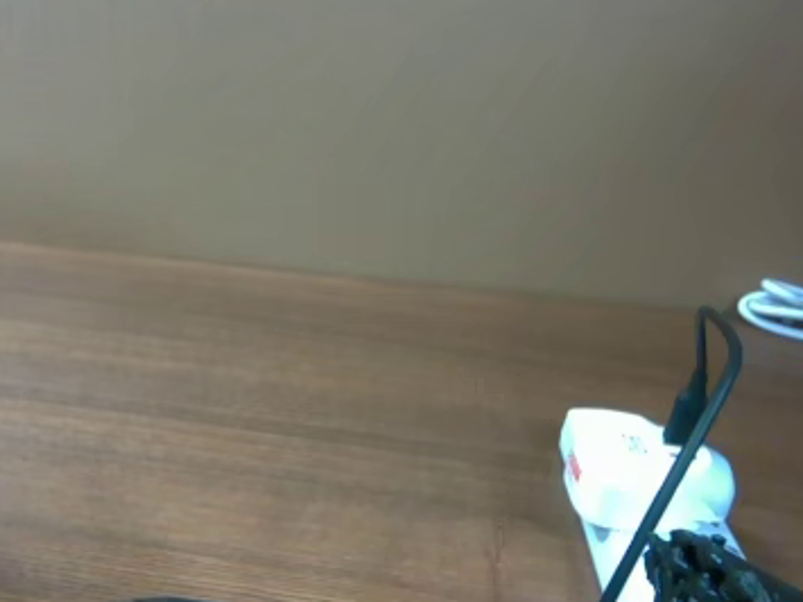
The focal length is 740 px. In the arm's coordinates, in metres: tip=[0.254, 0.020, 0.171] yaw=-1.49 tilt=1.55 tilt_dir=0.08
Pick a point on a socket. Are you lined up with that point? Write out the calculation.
Socket: at (627, 467)
Going straight down, the gripper lands: below the picture
Error right in the picture ≈ 0.154 m
Error up in the picture ≈ 0.196 m
Picture right, in the arm's axes = (cos(yaw), sin(yaw)) = (cos(-1.49), sin(-1.49)) = (0.081, -0.997)
Picture up, in the arm's axes = (-sin(yaw), cos(yaw)) = (0.997, 0.081)
Move = error right × picture right + error up × picture up = 0.154 × (0.081, -0.997) + 0.196 × (0.997, 0.081) = (0.208, -0.138) m
Goal = tip + move = (0.254, 0.020) + (0.208, -0.138) = (0.462, -0.118) m
Distance to move = √(0.208² + (-0.138)²) = 0.250 m
Lined up (within 0.02 m)? 0.250 ≥ 0.02, so no
